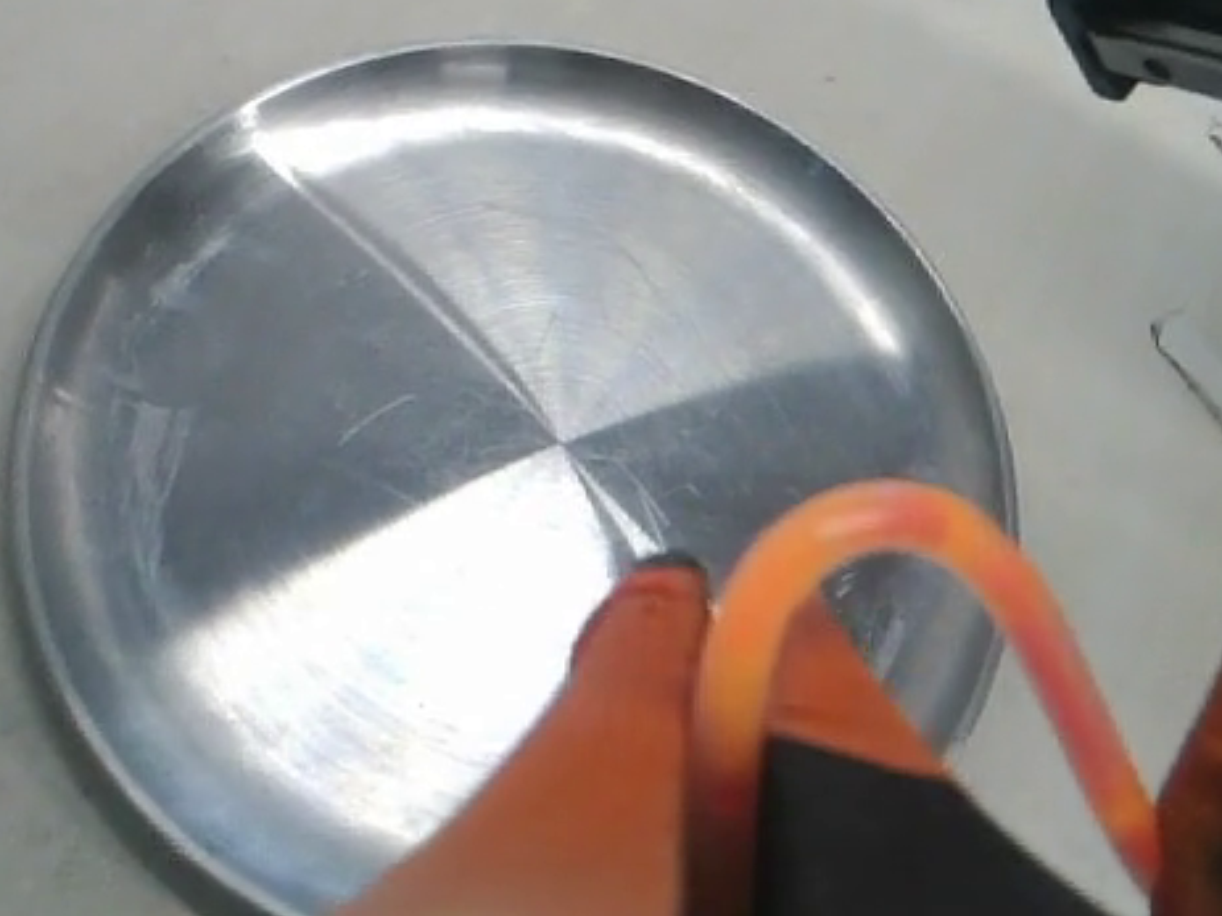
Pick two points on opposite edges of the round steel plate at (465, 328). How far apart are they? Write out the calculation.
Real size: about 24.9 cm
Edge pixels: (39, 648), (849, 182)
Apparent size = sqrt((849 - 39)^2 + (648 - 182)^2) = 934 px
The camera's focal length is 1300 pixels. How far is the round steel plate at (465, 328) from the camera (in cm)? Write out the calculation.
Depth = focal length * real size / apparent size = 1300 * 24.9 / 934 = 34.7 cm
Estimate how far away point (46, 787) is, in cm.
28.0
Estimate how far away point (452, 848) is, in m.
0.071
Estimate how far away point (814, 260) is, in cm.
39.9
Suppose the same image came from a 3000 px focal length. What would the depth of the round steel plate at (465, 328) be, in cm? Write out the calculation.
Depth = focal length * real size / apparent size = 3000 * 24.9 / 934 = 80.0 cm
